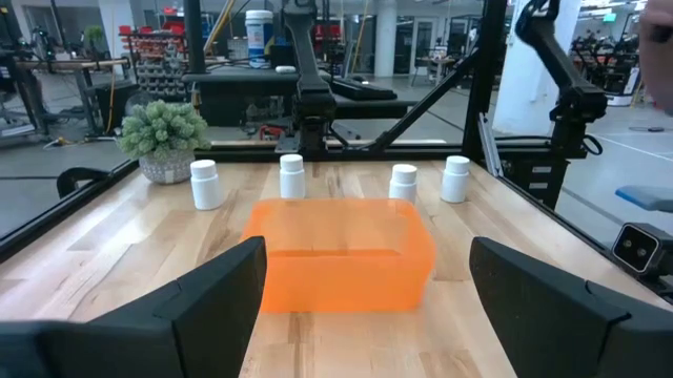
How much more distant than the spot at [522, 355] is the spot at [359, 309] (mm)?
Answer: 270 millimeters.
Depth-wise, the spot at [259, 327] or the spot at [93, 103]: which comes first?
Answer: The spot at [259, 327].
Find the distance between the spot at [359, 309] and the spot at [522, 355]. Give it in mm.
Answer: 283 millimeters.
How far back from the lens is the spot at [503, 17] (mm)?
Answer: 693 millimeters.
